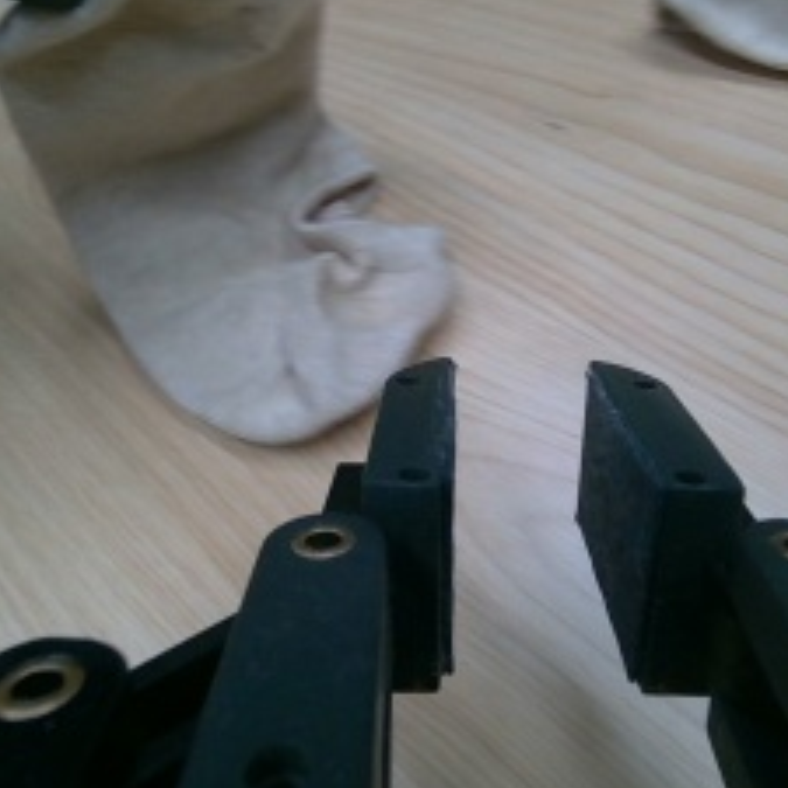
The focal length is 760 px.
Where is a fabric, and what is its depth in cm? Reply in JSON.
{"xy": [274, 295], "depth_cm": 19.3}
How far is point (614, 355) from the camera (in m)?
0.16
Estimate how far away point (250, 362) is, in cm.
17.8
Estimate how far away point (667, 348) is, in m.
0.16
